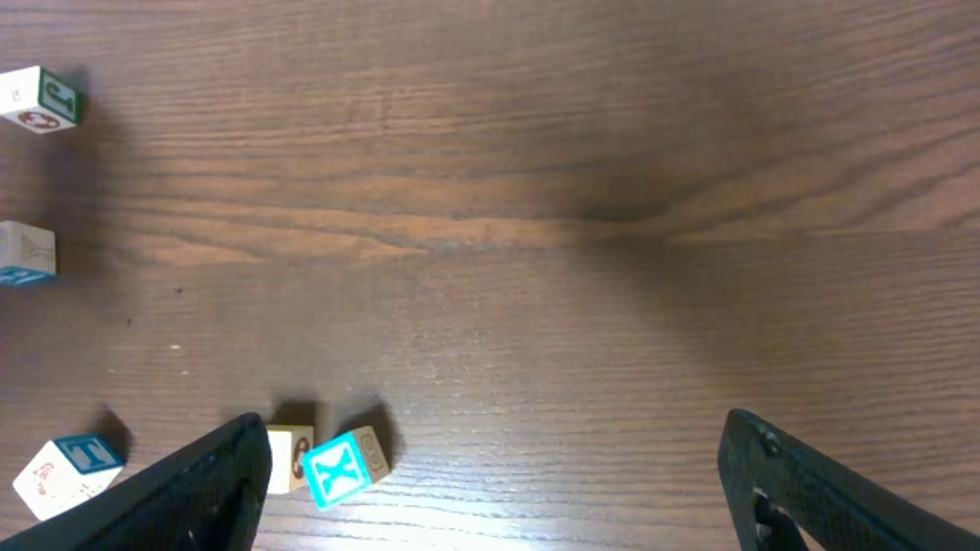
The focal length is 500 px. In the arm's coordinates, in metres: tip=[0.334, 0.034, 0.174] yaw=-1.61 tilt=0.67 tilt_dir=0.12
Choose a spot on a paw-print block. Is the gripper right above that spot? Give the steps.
Paw-print block: at (345, 466)
Where the gripper would land: (528, 415)
Error right in the picture ≈ -0.090 m
Error up in the picture ≈ -0.024 m
Picture right, in the arm's axes = (cos(yaw), sin(yaw)) = (cos(-1.61), sin(-1.61)) = (-0.039, -0.999)
Picture up, in the arm's axes = (-sin(yaw), cos(yaw)) = (0.999, -0.039)
Move = error right · picture right + error up · picture up = -0.090 · (-0.039, -0.999) + (-0.024) · (0.999, -0.039) = (-0.020, 0.091) m
Target = tip + move = (0.334, 0.034) + (-0.020, 0.091) = (0.314, 0.125) m
Distance to move = √((-0.020)² + 0.091²) = 0.093 m
Lined up (within 0.02 m)? 0.093 ≥ 0.02, so no
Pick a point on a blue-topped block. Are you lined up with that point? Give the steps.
Blue-topped block: at (86, 450)
Where the gripper would land: (528, 415)
Error right in the picture ≈ -0.253 m
Error up in the picture ≈ -0.023 m
Picture right, in the arm's axes = (cos(yaw), sin(yaw)) = (cos(-1.61), sin(-1.61)) = (-0.039, -0.999)
Picture up, in the arm's axes = (-sin(yaw), cos(yaw)) = (0.999, -0.039)
Move = error right · picture right + error up · picture up = -0.253 · (-0.039, -0.999) + (-0.023) · (0.999, -0.039) = (-0.013, 0.254) m
Target = tip + move = (0.334, 0.034) + (-0.013, 0.254) = (0.321, 0.288) m
Distance to move = √((-0.013)² + 0.254²) = 0.254 m
Lined up (within 0.02 m)? 0.254 ≥ 0.02, so no
